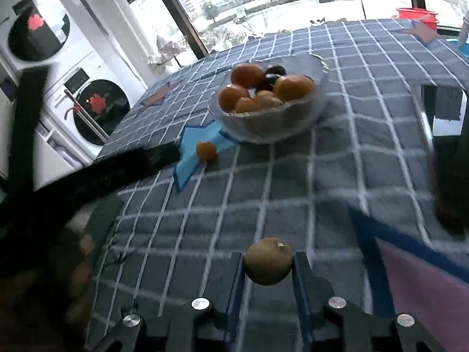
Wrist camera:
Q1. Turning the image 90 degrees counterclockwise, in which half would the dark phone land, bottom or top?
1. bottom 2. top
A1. 2

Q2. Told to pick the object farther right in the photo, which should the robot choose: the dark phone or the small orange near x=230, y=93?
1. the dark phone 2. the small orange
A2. 1

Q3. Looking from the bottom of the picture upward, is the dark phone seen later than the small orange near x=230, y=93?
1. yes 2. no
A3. 2

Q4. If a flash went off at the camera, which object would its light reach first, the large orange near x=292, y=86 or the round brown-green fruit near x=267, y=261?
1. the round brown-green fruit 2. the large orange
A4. 1

